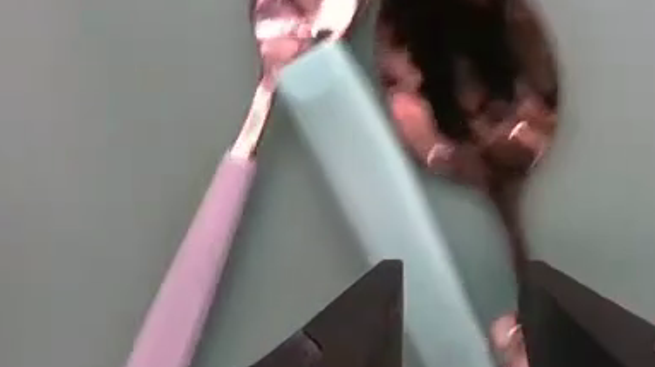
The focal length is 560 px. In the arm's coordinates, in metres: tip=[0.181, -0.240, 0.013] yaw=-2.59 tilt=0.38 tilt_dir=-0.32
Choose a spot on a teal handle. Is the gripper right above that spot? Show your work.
Teal handle: pixel (371, 166)
Spot straight below the gripper: (478, 261)
Offset right in the image ≈ -0.024 m
Offset up in the image ≈ 0.022 m
Image right, in the arm's axes = (cos(yaw), sin(yaw)) = (cos(-2.59), sin(-2.59)) = (-0.852, -0.524)
Image up, in the arm's axes = (-sin(yaw), cos(yaw)) = (0.524, -0.852)
Move = offset right × image right + offset up × image up = -0.024 × (-0.852, -0.524) + 0.022 × (0.524, -0.852) = (0.032, -0.006) m
Goal = tip + move = (0.181, -0.240) + (0.032, -0.006) = (0.213, -0.246) m
Distance to move = √(0.032² + (-0.006)²) = 0.033 m
Lined up (within 0.02 m)? 0.033 ≥ 0.02, so no
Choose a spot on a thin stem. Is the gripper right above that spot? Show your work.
Thin stem: pixel (510, 222)
Spot straight below the gripper: (478, 261)
Offset right in the image ≈ 0.007 m
Offset up in the image ≈ 0.008 m
Image right, in the arm's axes = (cos(yaw), sin(yaw)) = (cos(-2.59), sin(-2.59)) = (-0.852, -0.524)
Image up, in the arm's axes = (-sin(yaw), cos(yaw)) = (0.524, -0.852)
Move = offset right × image right + offset up × image up = 0.007 × (-0.852, -0.524) + 0.008 × (0.524, -0.852) = (-0.002, -0.010) m
Goal = tip + move = (0.181, -0.240) + (-0.002, -0.010) = (0.179, -0.250) m
Distance to move = √((-0.002)² + (-0.010)²) = 0.010 m
Lined up (within 0.02 m)? 0.010 < 0.02, so yes
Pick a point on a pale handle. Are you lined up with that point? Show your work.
Pale handle: pixel (187, 280)
Spot straight below the gripper: (478, 261)
Offset right in the image ≈ -0.076 m
Offset up in the image ≈ -0.009 m
Image right, in the arm's axes = (cos(yaw), sin(yaw)) = (cos(-2.59), sin(-2.59)) = (-0.852, -0.524)
Image up, in the arm's axes = (-sin(yaw), cos(yaw)) = (0.524, -0.852)
Move = offset right × image right + offset up × image up = -0.076 × (-0.852, -0.524) + (-0.009) × (0.524, -0.852) = (0.060, 0.047) m
Goal = tip + move = (0.181, -0.240) + (0.060, 0.047) = (0.241, -0.193) m
Distance to move = √(0.060² + 0.047²) = 0.076 m
Lined up (within 0.02 m)? 0.076 ≥ 0.02, so no
